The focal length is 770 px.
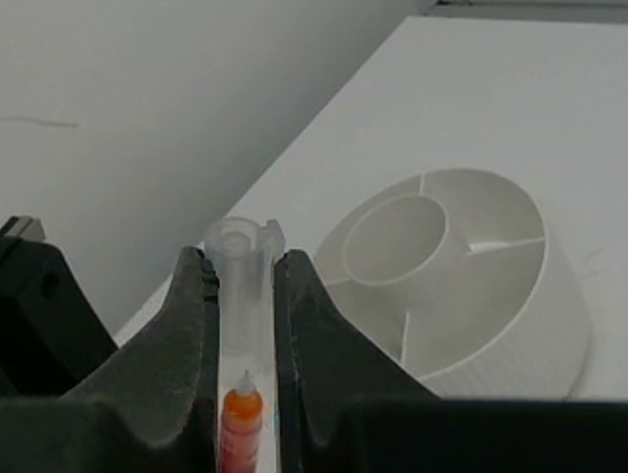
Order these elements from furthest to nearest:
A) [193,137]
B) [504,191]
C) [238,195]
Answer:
[238,195] > [193,137] > [504,191]

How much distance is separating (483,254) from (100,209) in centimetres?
44.7

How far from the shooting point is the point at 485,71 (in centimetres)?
67.7

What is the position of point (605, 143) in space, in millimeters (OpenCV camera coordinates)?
(204, -67, 547)

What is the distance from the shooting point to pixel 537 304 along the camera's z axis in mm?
380

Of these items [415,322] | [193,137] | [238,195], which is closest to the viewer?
[415,322]

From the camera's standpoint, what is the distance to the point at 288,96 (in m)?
0.840

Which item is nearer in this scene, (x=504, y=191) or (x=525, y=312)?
(x=525, y=312)

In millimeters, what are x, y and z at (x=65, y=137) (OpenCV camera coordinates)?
(-236, -94, 704)

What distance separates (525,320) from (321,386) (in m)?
0.308

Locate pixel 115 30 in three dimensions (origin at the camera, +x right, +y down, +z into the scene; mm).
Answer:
(-189, -196, 703)

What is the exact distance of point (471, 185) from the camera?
0.456 m

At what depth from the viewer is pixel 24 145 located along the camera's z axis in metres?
0.683

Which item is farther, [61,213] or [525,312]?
[61,213]

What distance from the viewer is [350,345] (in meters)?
0.098

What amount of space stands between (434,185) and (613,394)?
0.149 m

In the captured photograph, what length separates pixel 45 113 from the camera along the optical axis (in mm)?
686

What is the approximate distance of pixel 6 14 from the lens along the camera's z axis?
2.101 feet

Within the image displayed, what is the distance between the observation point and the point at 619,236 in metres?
0.489

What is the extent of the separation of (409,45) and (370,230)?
39.1 centimetres

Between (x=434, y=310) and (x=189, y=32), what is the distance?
1.506ft

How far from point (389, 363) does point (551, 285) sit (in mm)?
315

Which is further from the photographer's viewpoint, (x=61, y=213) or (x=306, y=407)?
(x=61, y=213)
